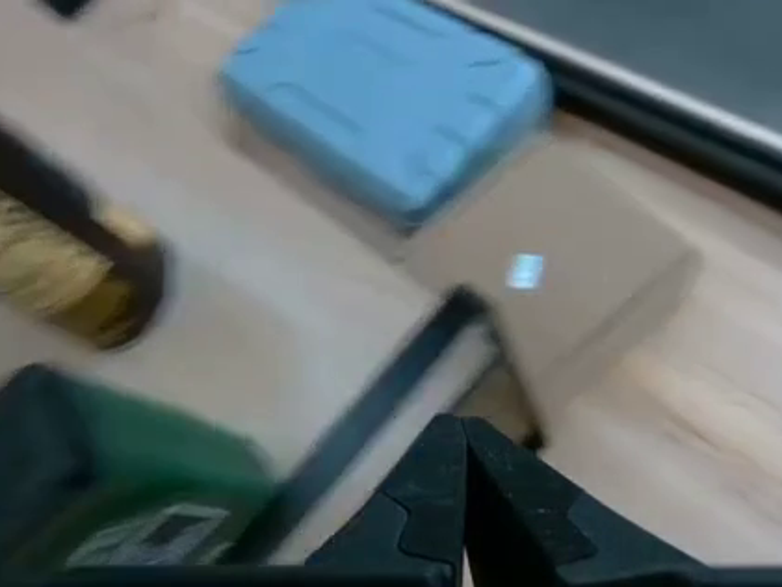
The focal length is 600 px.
tool tip to the cardboard cube at <554, 305> along axis:
6.7 inches
the cardboard cube at <554, 305> lateral offset:
Right by 2.3 inches
hand lateral shift for the black tin at <43, 502>:
Left by 2.9 inches
